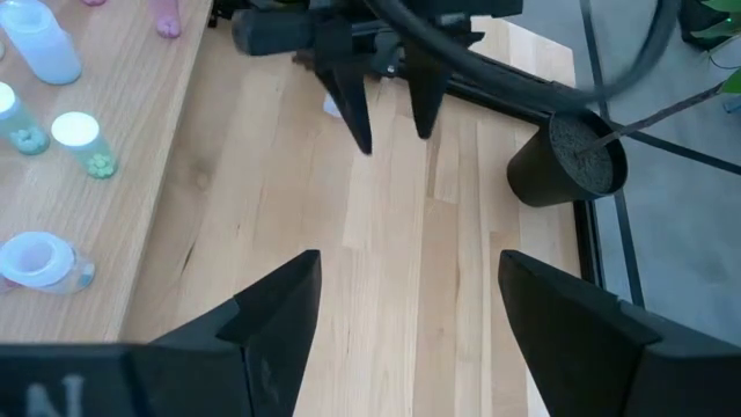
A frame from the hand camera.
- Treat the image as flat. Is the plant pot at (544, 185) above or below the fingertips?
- Above
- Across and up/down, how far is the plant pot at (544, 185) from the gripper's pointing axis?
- Right by 20.3 cm / down by 8.2 cm
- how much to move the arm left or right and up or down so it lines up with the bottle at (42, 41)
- Left by 26.5 cm / up by 7.7 cm
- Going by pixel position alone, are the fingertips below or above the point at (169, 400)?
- Above
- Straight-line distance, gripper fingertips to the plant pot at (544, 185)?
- 41.2 cm
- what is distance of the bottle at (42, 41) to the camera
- 27.9 cm
